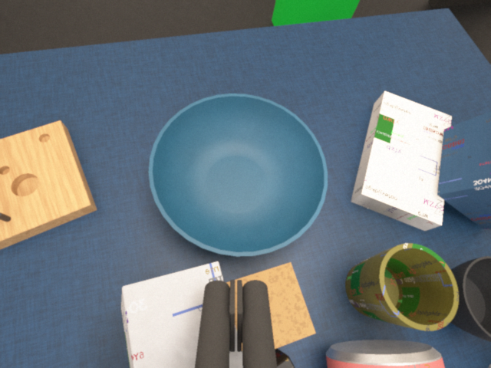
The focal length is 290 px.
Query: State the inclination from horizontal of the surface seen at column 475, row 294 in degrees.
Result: Roughly 0 degrees
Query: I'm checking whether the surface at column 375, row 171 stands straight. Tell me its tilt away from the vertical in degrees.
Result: Roughly 90 degrees
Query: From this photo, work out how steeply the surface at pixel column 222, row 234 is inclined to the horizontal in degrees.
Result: Roughly 43 degrees
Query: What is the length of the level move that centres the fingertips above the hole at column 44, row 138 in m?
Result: Roughly 0.214 metres
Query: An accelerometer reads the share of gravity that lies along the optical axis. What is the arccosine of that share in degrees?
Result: Roughly 24 degrees
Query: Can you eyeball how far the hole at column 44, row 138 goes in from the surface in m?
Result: Roughly 0.004 metres
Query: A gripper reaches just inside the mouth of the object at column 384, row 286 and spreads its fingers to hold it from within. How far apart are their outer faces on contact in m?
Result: Roughly 0.050 metres
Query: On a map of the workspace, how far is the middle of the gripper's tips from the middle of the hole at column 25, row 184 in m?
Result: Roughly 0.192 metres
